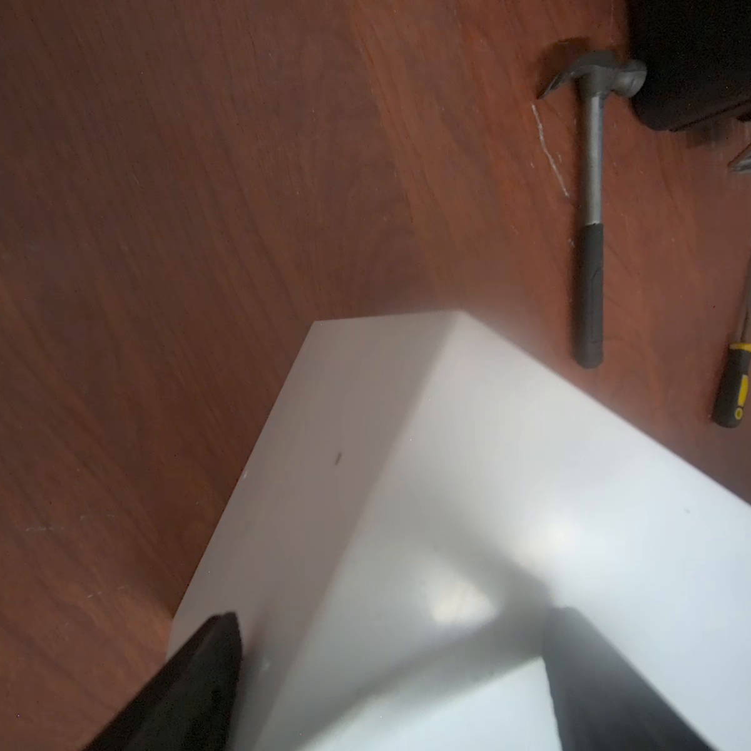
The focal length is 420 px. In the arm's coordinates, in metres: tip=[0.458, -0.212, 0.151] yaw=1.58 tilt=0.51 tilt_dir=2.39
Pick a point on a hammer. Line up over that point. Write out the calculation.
Hammer: pixel (599, 76)
Spot straight below the gripper: (397, 620)
Gap right in the picture ≈ 0.168 m
Gap up in the picture ≈ 0.196 m
Picture right, in the arm's axes = (cos(yaw), sin(yaw)) = (cos(1.58), sin(1.58)) = (-0.009, 1.000)
Picture up, in the arm's axes = (-sin(yaw), cos(yaw)) = (-1.000, -0.009)
Move = gap right × picture right + gap up × picture up = 0.168 × (-0.009, 1.000) + 0.196 × (-1.000, -0.009) = (-0.198, 0.166) m
Goal = tip + move = (0.458, -0.212) + (-0.198, 0.166) = (0.260, -0.046) m
Distance to move = √((-0.198)² + 0.166²) = 0.258 m
Lined up before moving (within 0.02 m)? 0.258 ≥ 0.02, so no
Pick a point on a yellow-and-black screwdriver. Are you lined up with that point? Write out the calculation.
Yellow-and-black screwdriver: pixel (732, 387)
Spot straight below the gripper: (397, 620)
Gap right in the picture ≈ 0.324 m
Gap up in the picture ≈ 0.021 m
Picture right, in the arm's axes = (cos(yaw), sin(yaw)) = (cos(1.58), sin(1.58)) = (-0.009, 1.000)
Picture up, in the arm's axes = (-sin(yaw), cos(yaw)) = (-1.000, -0.009)
Move = gap right × picture right + gap up × picture up = 0.324 × (-0.009, 1.000) + 0.021 × (-1.000, -0.009) = (-0.024, 0.324) m
Goal = tip + move = (0.458, -0.212) + (-0.024, 0.324) = (0.434, 0.112) m
Distance to move = √((-0.024)² + 0.324²) = 0.325 m
Lined up (within 0.02 m)? 0.325 ≥ 0.02, so no
